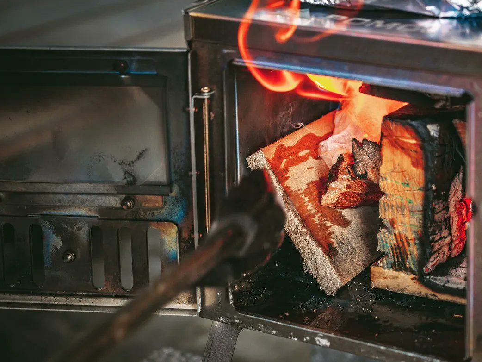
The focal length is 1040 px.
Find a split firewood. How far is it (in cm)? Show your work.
Pixel: (314, 220)
Edge pixels: (284, 137), (351, 277)
Apparent size = √((351 − 284)² + (277 − 137)²) = 155 px
True size ≈ 9.1 cm
Depth = focal length × true size / apparent size = 1040 × 9.1 / 155 = 61.1 cm
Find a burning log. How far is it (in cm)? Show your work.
Pixel: (420, 197)
Edge pixels: (414, 292), (423, 115)
Apparent size = √((423 − 414)² + (292 − 115)²) = 177 px
True size ≈ 9.6 cm
Depth = focal length × true size / apparent size = 1040 × 9.6 / 177 = 56.4 cm
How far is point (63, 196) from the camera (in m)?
0.576
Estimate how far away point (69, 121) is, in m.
0.566
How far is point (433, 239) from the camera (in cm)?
57.5
